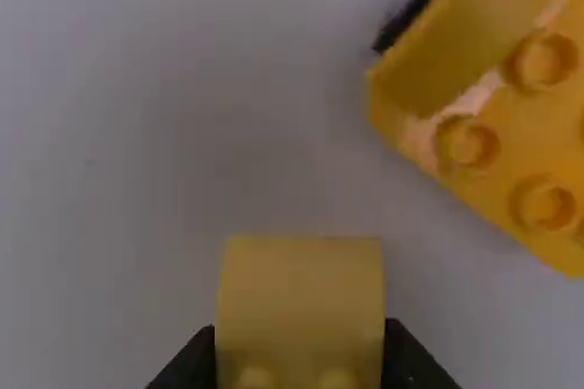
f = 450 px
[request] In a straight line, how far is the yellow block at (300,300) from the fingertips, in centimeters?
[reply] Roughly 2 centimeters.
